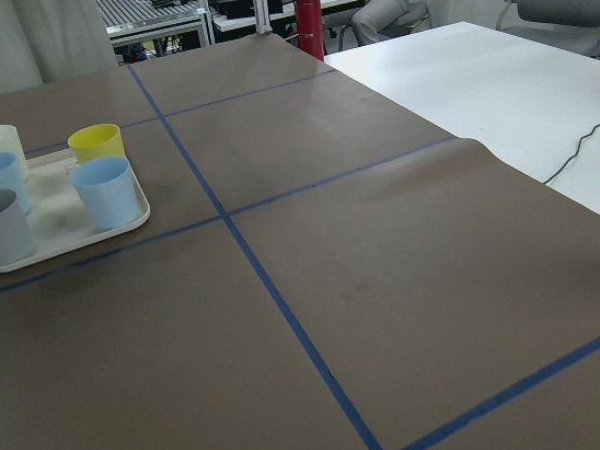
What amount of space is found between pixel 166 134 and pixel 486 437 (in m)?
0.742

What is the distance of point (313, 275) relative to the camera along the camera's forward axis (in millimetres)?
585

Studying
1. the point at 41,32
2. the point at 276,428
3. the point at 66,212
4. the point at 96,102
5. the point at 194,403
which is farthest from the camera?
the point at 41,32

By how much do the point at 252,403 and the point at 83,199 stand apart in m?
0.369

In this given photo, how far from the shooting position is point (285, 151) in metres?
0.835

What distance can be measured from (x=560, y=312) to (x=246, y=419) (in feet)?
1.052

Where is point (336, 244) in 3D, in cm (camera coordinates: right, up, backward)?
(4.5, -2.4, -62.5)

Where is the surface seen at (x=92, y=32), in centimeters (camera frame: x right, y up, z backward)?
(-71.9, 66.8, -173.4)

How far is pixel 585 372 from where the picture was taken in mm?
448

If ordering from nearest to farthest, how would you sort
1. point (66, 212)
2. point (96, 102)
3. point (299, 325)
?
point (299, 325) < point (66, 212) < point (96, 102)

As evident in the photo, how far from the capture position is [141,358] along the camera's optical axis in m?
0.508

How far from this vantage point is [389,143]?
2.689 feet

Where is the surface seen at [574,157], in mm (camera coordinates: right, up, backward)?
(504, 125, -933)

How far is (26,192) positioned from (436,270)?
0.600 m

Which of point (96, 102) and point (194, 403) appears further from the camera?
point (96, 102)

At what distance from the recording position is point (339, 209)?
68.6cm

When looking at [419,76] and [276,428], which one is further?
[419,76]

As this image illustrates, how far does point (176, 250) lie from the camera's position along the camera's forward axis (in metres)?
0.649

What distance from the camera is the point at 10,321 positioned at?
1.872ft

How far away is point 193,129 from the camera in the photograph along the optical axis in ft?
3.079

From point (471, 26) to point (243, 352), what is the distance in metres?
1.468

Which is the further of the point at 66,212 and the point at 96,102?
the point at 96,102

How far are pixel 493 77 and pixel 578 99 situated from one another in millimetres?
216
